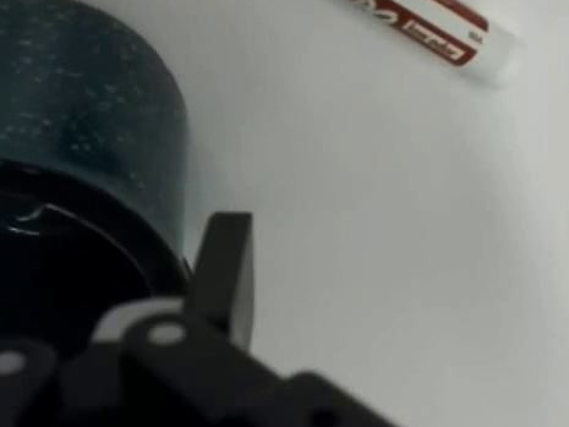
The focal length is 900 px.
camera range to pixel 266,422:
9.3 centimeters
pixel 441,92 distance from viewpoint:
30.1 centimeters
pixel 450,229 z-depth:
34.1 centimeters
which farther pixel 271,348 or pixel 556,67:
pixel 271,348
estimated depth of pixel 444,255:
35.0 centimeters
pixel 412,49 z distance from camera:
29.0 centimeters
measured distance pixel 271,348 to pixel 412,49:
14.9 centimeters
